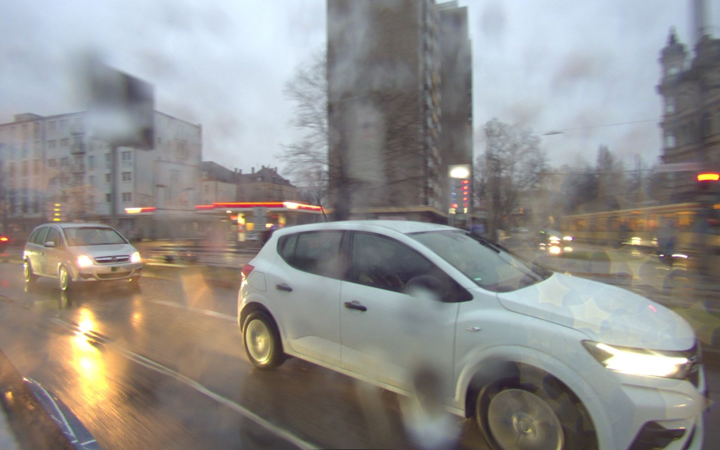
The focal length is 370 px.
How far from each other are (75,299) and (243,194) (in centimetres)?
583

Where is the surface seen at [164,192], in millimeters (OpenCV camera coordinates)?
(-6238, -1009, 12295)

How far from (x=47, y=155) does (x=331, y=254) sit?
71067 millimetres

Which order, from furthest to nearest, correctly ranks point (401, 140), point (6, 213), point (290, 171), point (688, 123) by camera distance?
point (6, 213) > point (688, 123) > point (290, 171) > point (401, 140)

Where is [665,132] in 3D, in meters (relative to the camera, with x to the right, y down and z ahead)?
(35.04, -9.96, 42.16)

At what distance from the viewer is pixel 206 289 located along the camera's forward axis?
12810mm

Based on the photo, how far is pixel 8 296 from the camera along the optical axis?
830 cm

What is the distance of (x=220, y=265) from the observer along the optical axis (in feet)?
42.8

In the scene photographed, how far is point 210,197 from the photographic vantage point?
42.8ft

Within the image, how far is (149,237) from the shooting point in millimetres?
12260

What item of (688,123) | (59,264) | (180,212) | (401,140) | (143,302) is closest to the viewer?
(401,140)

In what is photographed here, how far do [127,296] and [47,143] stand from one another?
61298 mm

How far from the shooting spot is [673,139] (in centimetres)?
4179

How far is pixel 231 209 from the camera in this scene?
1325cm

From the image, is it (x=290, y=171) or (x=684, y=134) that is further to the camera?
(x=684, y=134)

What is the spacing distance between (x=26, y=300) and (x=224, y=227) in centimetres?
607

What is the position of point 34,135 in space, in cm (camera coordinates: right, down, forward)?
(-4942, -1329, 5776)

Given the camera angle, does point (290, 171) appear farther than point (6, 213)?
No

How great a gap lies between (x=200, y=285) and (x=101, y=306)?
344 cm

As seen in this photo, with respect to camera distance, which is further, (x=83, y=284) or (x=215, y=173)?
(x=215, y=173)

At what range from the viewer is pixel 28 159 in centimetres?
5797

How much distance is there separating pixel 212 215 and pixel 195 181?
1.30 m

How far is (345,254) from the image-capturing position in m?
3.63
